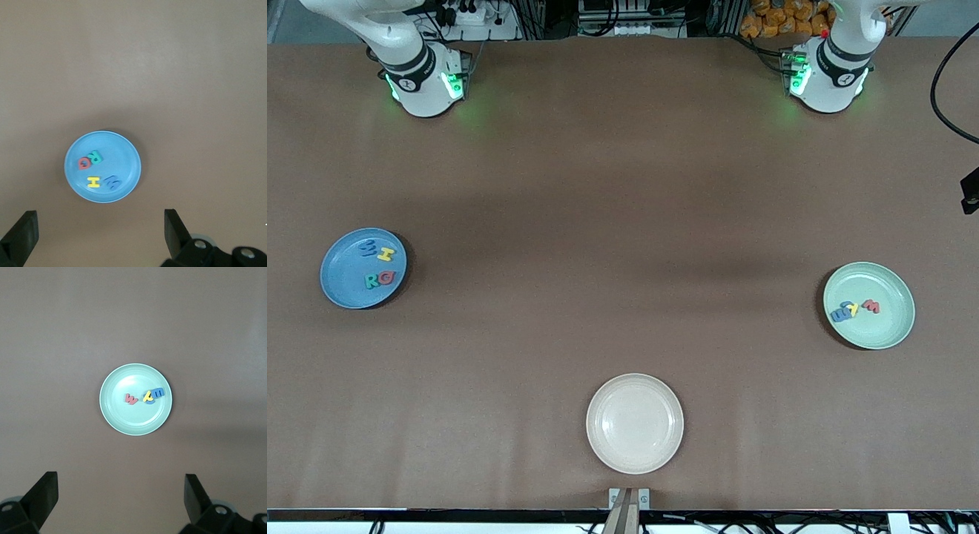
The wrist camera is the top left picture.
### Is the gap between the fingertips and the blue plate seen at (128, 155) smaller than 200 millimeters?
no

